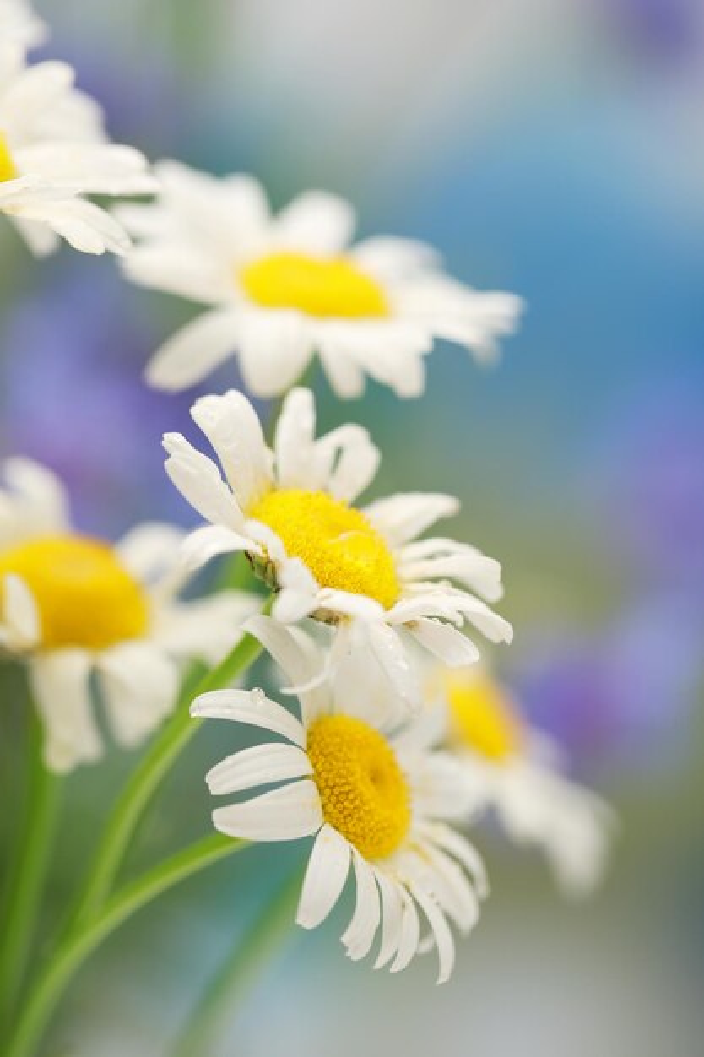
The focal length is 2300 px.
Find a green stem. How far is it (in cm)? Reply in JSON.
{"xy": [152, 780], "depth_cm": 19.1}
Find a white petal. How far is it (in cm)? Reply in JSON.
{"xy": [64, 710], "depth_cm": 20.8}
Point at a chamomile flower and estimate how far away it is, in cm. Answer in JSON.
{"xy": [299, 291], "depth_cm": 22.8}
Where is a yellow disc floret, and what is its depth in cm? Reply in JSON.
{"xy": [360, 784], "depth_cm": 18.5}
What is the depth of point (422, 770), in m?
0.198
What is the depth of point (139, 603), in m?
0.225
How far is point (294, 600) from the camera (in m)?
0.165
